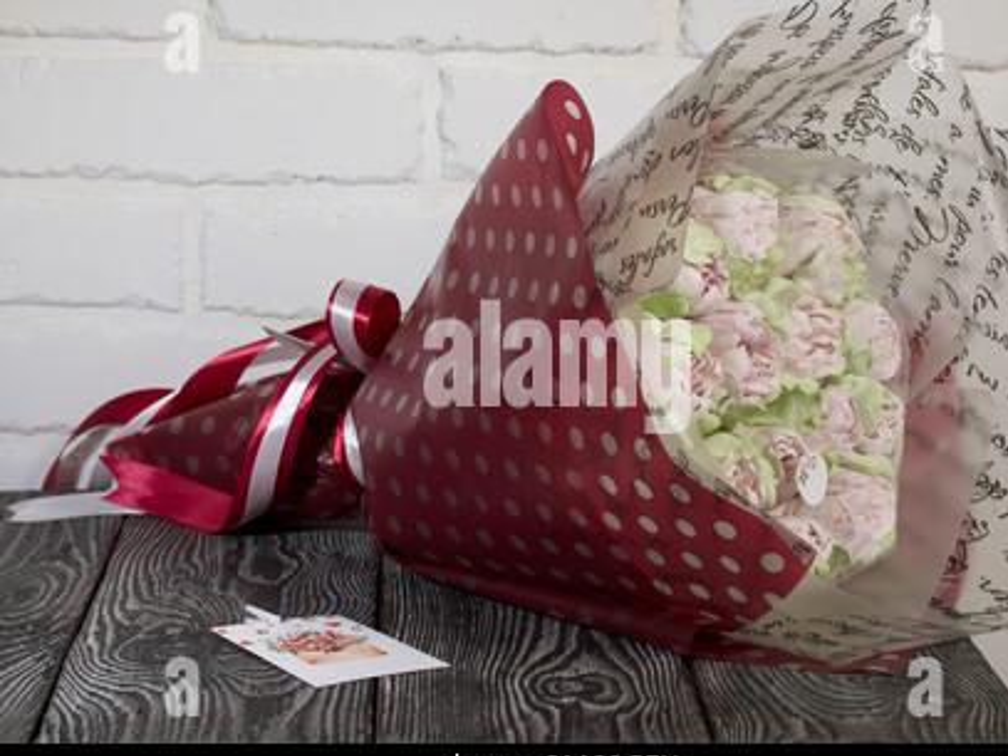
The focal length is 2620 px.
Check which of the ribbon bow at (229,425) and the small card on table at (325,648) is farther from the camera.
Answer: The ribbon bow
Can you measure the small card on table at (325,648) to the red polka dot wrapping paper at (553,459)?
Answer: Approx. 0.5 feet
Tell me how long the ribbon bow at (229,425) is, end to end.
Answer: Approx. 0.8 feet
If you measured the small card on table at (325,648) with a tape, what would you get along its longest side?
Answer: Approx. 0.4 feet
